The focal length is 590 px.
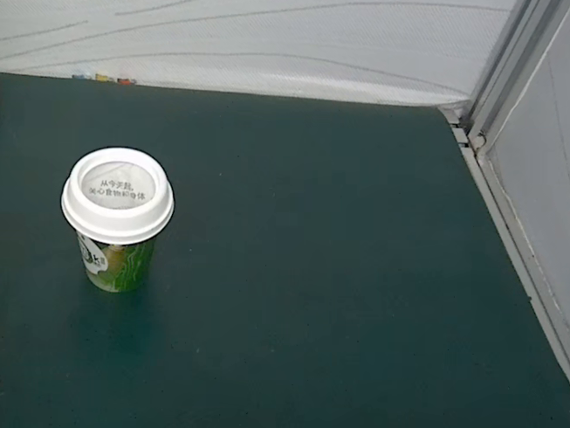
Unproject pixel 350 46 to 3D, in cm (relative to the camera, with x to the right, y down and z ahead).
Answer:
(5.3, -14.7, 62.5)

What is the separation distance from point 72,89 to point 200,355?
30.9 centimetres

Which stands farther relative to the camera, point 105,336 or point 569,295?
point 569,295

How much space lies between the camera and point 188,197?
0.497 metres

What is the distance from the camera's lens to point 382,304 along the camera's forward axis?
46.8cm

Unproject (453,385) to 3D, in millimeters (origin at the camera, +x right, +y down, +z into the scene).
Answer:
(107, 110, 433)

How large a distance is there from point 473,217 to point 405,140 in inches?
3.98

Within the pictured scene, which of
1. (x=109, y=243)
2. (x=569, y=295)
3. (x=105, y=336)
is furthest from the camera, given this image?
(x=569, y=295)

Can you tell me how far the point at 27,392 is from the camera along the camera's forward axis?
33.5 centimetres

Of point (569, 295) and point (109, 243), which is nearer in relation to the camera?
point (109, 243)

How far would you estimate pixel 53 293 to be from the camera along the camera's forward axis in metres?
0.393

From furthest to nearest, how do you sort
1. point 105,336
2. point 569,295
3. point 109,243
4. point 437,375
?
point 569,295, point 437,375, point 105,336, point 109,243

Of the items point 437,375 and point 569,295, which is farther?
point 569,295

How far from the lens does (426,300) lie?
0.481 metres

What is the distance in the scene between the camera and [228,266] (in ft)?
1.491

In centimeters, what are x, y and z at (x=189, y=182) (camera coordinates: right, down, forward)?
(-8.4, -2.4, 50.8)

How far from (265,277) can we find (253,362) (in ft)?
0.245

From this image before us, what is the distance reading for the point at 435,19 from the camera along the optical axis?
0.623 metres

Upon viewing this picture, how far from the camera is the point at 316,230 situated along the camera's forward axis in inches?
19.99

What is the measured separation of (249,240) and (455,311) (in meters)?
0.158

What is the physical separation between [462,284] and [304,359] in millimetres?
154

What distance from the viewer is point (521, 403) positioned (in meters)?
0.437

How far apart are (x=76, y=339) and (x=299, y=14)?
14.44 inches
